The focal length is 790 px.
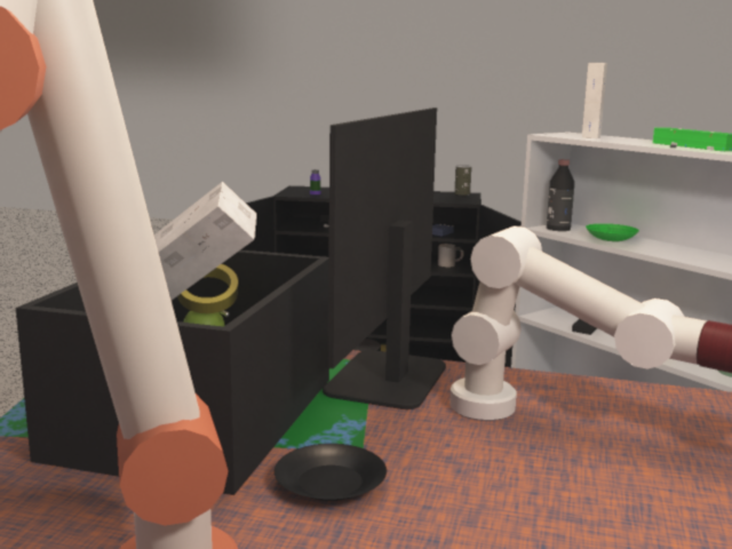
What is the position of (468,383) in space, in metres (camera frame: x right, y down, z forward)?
(0.162, 0.173, 1.249)

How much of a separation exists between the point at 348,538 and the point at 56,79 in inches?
23.13

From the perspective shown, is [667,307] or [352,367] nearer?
[667,307]

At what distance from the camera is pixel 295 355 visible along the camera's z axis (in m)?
1.189

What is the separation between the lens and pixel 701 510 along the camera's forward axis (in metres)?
0.988

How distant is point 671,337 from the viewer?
1065 millimetres

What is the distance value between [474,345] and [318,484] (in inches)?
13.22

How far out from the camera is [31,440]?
3.494 feet

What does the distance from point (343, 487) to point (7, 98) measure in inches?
25.59

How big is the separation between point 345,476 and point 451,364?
1.525 ft

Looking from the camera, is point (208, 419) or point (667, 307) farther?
point (667, 307)

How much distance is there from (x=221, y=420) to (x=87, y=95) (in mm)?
466

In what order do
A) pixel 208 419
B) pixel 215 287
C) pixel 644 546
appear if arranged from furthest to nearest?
pixel 215 287 > pixel 644 546 > pixel 208 419

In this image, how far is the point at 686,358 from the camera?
3.527 ft

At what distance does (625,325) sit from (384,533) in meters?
0.445

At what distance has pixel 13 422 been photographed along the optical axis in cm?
119.1

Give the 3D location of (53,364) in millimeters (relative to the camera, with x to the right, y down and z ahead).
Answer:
(-406, 117, 1024)

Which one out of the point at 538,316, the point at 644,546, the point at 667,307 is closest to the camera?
the point at 644,546

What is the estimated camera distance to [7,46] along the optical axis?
54.7 cm

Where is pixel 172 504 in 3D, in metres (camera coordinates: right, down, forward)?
(-0.184, 0.219, 0.748)

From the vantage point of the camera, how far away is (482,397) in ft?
4.031

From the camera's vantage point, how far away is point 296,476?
1.039 metres

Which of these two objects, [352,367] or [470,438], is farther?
[352,367]
